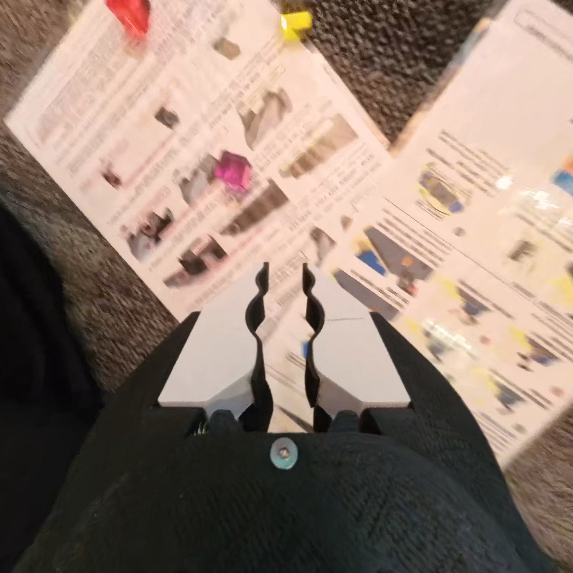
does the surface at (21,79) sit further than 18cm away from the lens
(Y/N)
Y.
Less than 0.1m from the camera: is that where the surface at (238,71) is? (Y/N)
N.
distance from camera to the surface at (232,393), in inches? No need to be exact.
3in.
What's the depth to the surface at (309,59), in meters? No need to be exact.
0.22m.
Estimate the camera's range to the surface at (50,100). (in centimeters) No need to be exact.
25cm.
